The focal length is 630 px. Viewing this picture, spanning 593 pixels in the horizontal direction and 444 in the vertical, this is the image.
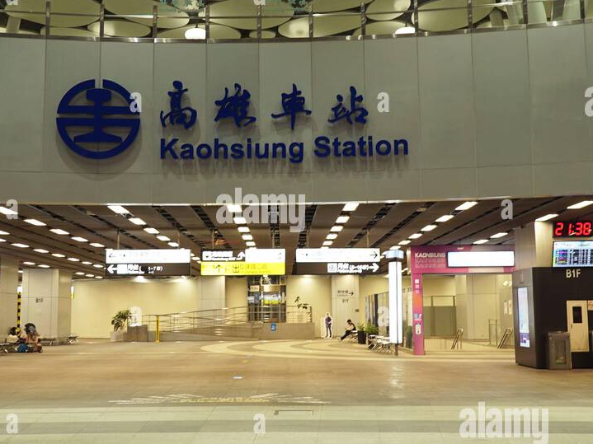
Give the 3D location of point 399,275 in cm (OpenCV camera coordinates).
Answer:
(362, 191, 2247)

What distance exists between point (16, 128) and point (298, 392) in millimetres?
8239

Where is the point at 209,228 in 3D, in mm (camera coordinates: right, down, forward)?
(-2650, 208, 18887)

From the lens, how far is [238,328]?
125 feet

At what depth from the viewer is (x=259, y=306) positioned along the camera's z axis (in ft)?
138

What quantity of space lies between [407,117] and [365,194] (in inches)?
74.8

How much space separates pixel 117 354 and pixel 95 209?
10.0 meters

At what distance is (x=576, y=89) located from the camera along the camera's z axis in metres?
13.7

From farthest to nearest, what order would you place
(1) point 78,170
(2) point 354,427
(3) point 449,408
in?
(1) point 78,170
(3) point 449,408
(2) point 354,427

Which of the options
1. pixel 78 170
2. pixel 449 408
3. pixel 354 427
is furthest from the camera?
pixel 78 170

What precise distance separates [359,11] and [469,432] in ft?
32.1

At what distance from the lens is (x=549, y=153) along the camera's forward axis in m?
13.6

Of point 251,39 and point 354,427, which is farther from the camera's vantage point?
point 251,39

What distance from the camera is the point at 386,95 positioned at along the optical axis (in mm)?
14046

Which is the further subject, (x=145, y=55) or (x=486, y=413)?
(x=145, y=55)

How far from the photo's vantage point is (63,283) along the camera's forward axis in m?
33.4

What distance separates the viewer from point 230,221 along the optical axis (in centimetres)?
1677

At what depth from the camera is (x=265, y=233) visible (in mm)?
21118

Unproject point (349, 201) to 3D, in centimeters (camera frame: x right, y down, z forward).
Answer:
(115, -44, 1404)

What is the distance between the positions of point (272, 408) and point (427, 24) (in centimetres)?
904

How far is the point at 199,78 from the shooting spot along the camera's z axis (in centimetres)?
1405

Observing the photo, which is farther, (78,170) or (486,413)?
(78,170)

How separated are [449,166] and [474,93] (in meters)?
1.67
